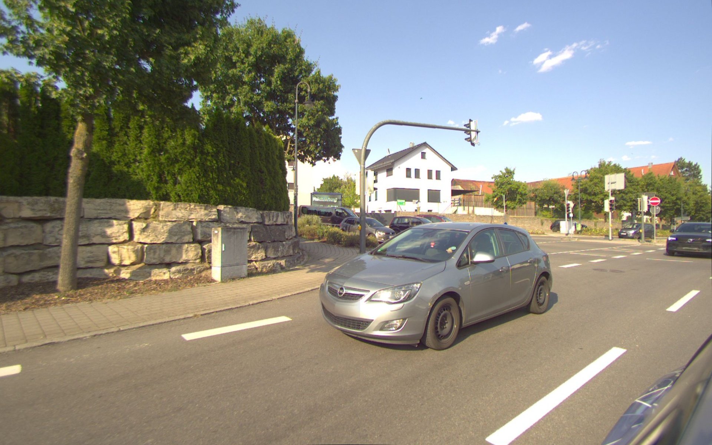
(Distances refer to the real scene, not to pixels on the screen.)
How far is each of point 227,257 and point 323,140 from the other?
947cm

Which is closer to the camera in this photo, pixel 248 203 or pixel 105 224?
pixel 105 224

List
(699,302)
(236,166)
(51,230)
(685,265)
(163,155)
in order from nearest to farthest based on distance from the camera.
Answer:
(699,302) → (51,230) → (163,155) → (236,166) → (685,265)

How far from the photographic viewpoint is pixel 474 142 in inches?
784

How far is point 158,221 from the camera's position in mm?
8398

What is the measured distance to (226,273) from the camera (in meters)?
8.38

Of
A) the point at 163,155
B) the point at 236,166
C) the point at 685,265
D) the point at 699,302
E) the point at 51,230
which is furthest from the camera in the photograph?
the point at 685,265

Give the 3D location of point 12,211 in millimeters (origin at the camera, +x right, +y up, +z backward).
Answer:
(-6473, 119, -7040)

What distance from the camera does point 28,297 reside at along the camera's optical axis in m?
6.11

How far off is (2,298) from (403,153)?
4951cm

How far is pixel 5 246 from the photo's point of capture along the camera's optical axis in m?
6.85

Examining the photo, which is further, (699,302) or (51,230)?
(51,230)

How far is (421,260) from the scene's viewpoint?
15.5 ft

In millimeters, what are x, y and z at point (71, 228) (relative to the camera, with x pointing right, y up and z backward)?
(-5160, -186, -6795)

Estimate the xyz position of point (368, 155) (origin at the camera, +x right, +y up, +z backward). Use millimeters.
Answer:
(714, 2534, -15351)

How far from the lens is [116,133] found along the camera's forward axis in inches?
351

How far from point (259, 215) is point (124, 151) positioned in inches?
142

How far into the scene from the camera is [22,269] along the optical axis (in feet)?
22.9

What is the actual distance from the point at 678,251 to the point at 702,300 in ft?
52.4

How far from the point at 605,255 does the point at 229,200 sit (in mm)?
15986

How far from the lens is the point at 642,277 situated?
32.9ft

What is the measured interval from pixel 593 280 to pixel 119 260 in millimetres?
11218

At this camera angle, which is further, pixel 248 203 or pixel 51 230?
pixel 248 203
